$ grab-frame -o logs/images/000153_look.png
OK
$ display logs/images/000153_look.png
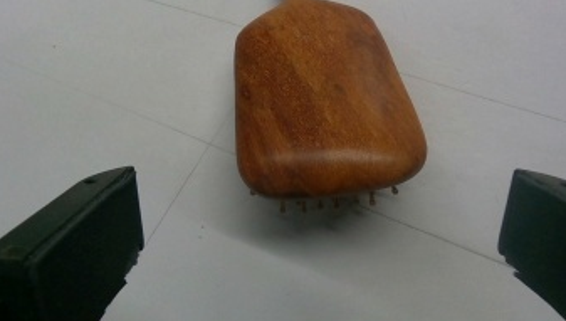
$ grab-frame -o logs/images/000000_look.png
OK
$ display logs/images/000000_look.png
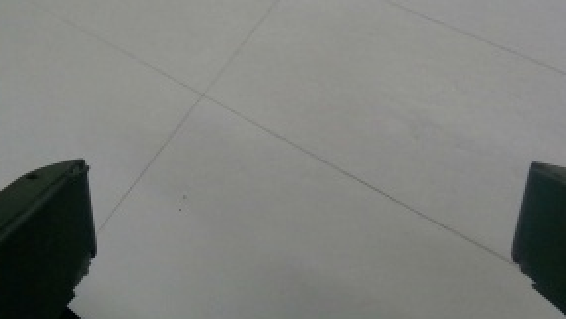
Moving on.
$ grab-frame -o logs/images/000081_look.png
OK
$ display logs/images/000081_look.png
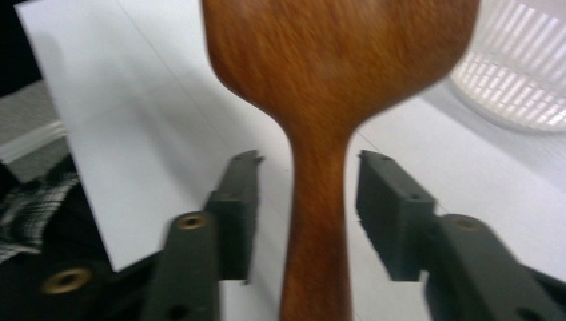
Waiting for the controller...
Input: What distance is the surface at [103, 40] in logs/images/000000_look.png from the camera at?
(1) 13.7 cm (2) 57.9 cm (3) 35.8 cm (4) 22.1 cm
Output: (4)
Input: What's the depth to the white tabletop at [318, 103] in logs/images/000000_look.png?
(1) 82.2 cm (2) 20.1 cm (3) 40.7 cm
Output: (2)
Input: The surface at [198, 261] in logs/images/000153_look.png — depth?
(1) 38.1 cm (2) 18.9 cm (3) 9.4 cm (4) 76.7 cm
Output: (2)
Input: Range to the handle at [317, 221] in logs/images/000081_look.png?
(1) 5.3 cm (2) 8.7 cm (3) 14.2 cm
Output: (2)
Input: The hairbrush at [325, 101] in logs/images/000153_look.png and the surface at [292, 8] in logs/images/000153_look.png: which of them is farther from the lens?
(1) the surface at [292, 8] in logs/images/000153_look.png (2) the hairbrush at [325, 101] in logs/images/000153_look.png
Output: (1)
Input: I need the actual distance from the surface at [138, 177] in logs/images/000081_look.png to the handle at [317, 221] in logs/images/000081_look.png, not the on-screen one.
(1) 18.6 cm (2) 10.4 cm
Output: (1)
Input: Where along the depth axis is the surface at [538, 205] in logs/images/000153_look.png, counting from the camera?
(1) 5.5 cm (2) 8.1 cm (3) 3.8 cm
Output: (2)
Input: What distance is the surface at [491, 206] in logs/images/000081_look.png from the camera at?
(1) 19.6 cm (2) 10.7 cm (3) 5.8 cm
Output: (1)
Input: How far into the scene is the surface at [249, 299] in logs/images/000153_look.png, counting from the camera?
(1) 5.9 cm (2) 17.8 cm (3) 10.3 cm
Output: (2)
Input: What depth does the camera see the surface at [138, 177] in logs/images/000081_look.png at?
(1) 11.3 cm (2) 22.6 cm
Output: (2)
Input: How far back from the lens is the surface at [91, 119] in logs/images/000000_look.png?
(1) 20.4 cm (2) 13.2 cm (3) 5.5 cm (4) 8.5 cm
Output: (1)
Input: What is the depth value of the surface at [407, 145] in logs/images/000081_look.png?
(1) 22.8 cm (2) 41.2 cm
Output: (1)
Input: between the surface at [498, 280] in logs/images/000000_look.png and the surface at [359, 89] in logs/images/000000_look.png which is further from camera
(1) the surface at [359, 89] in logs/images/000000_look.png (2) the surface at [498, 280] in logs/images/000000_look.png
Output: (1)
